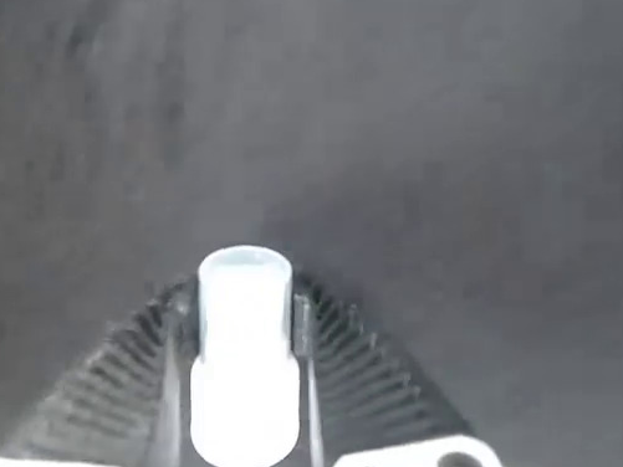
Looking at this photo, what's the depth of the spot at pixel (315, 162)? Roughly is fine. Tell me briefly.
12 cm or so.
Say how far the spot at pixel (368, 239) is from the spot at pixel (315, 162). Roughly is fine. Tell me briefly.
About 2 cm, straight-line.
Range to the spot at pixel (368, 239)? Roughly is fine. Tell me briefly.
Approximately 13 cm.
